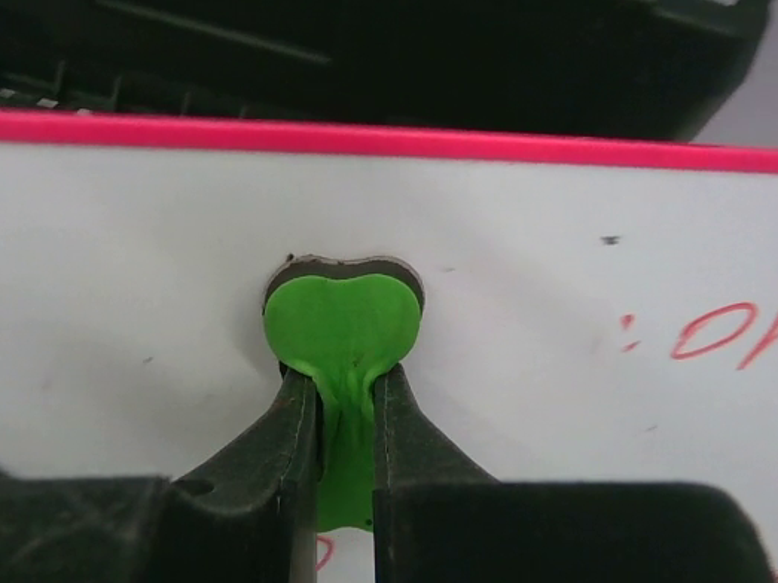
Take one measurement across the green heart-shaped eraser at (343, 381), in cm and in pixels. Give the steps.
Real size ≈ 5.6 cm
Edges: (341, 280), (347, 527)
Apparent size = √((347 - 341)² + (527 - 280)²) = 247 px
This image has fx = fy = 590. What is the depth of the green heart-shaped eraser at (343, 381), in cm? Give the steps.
Distance = focal length · real size / apparent size = 590 · 5.6 / 247 = 13.4 cm
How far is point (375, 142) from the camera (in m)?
0.13
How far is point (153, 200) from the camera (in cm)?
13.2
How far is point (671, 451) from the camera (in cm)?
17.1
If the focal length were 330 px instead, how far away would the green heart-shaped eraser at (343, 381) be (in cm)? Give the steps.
Distance = focal length · real size / apparent size = 330 · 5.6 / 247 = 7.5 cm
